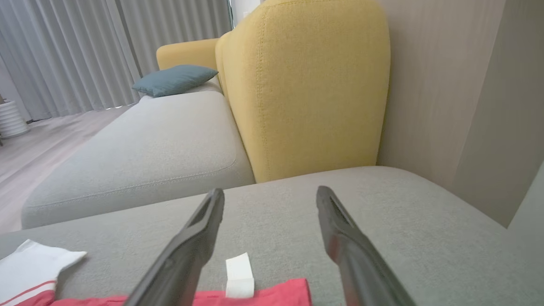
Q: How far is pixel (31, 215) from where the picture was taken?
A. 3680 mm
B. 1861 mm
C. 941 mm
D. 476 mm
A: D
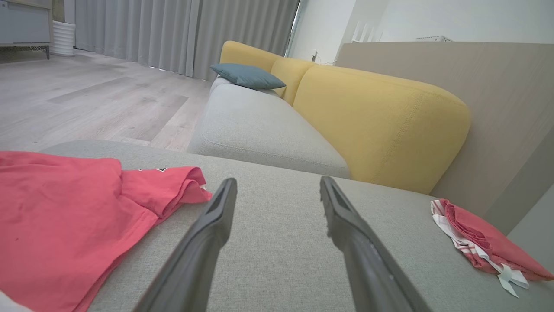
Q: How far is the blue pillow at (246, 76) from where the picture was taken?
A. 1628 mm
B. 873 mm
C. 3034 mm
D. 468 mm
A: A
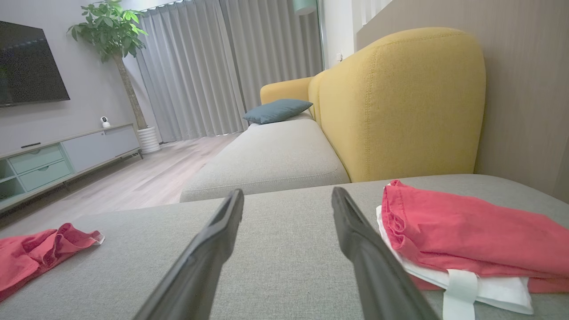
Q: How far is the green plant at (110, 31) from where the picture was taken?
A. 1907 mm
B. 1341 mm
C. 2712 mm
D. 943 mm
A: C
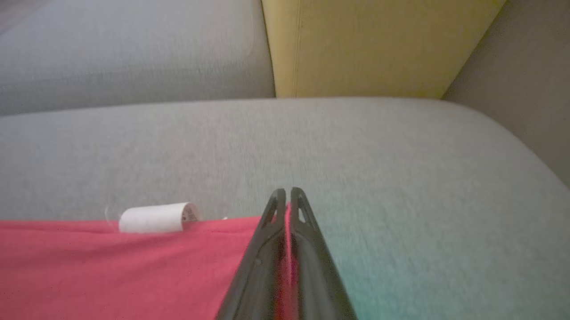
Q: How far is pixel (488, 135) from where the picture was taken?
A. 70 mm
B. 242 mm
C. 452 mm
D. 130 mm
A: B
